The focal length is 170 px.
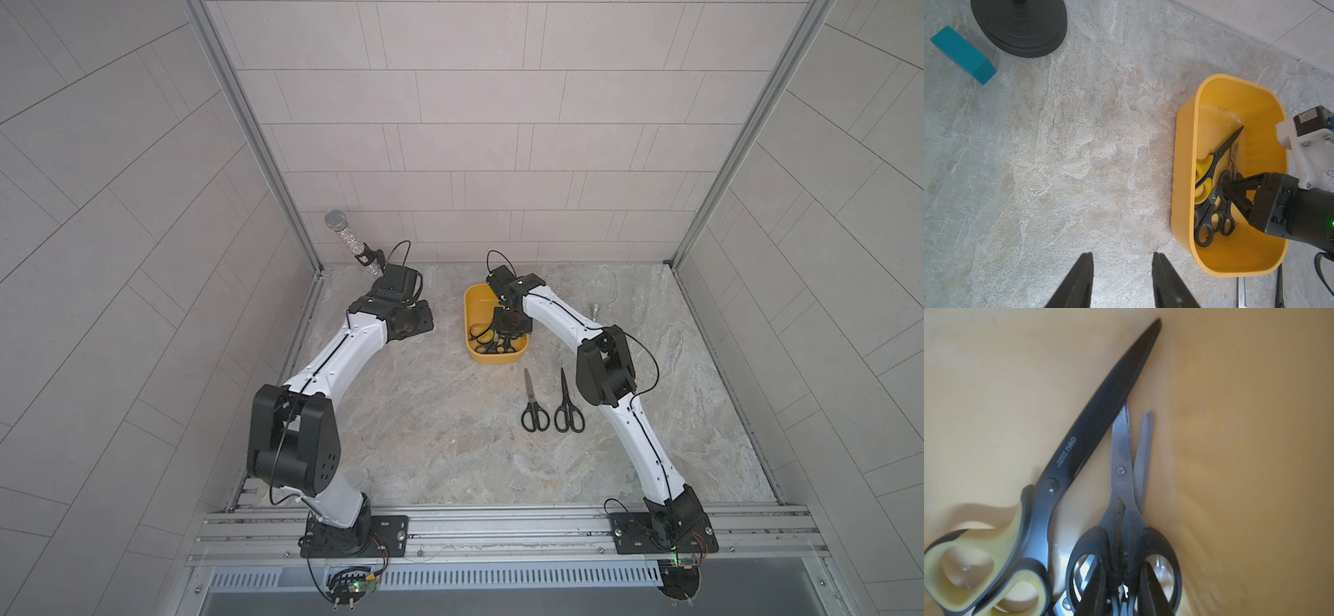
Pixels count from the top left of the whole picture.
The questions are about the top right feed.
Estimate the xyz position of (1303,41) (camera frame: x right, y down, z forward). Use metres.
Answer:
(0.350, -0.210, 0.360)

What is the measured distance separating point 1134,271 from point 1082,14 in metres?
0.35

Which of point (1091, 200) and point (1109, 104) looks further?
point (1109, 104)

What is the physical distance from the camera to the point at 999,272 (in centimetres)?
19.1

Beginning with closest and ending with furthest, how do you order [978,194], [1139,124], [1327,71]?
[978,194]
[1139,124]
[1327,71]

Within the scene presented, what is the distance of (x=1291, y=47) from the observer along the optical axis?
37.5 cm

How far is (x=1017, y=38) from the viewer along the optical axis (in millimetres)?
211

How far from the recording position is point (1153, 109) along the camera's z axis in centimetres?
27.1

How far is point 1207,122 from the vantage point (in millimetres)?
292

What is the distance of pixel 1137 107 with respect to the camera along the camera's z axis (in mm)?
263

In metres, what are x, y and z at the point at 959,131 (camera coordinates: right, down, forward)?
(-0.197, -0.025, 0.195)

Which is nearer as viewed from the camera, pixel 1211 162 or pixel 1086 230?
pixel 1086 230

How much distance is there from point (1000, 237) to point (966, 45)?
205 mm

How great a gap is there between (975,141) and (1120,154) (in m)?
0.18

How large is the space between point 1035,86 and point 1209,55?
0.29 metres

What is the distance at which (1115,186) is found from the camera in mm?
241

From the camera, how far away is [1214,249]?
0.867 feet
